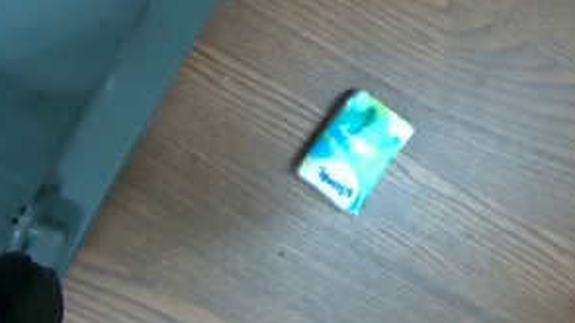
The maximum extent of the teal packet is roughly 7.4 centimeters.
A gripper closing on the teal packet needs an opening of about 5.1 centimeters.
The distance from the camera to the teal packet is 43.2 centimeters.
